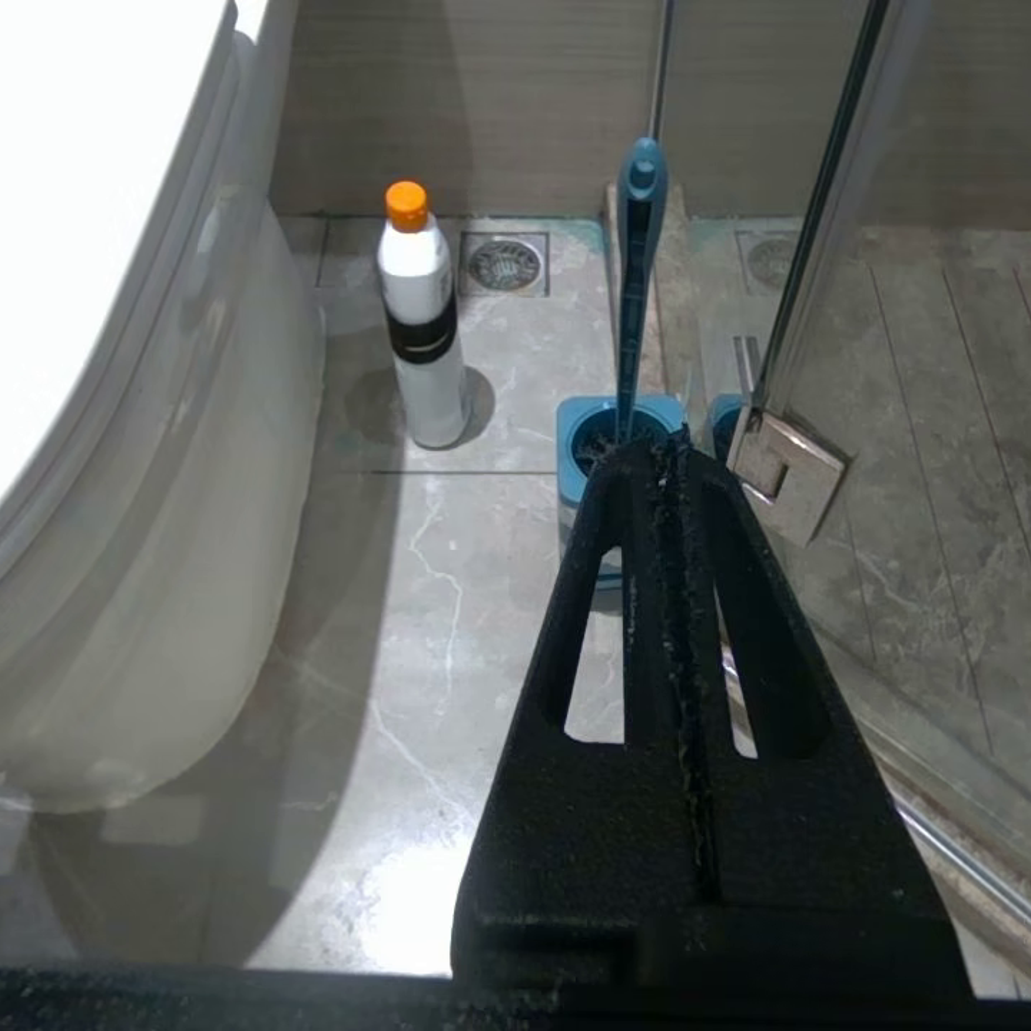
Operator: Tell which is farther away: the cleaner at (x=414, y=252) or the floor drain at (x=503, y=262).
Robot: the floor drain
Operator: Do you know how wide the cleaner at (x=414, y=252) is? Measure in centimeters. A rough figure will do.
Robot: 5 cm
